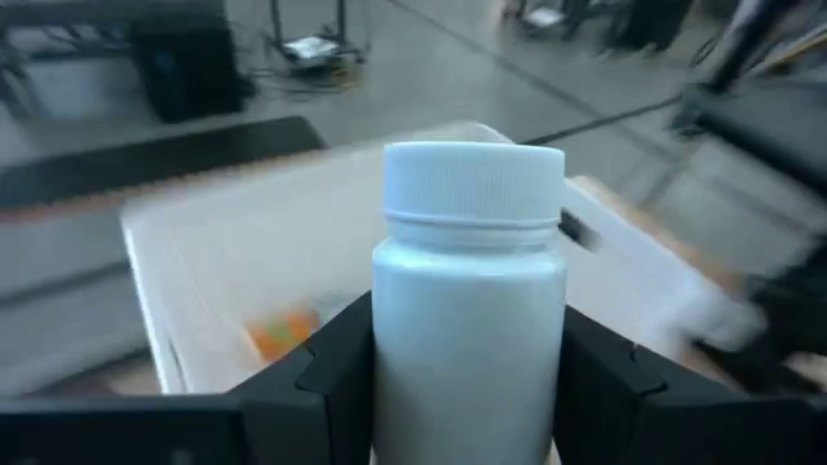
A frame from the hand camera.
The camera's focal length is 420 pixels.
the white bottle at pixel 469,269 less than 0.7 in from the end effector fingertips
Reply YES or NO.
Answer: NO.
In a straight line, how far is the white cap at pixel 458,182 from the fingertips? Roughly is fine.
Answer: 2 in.
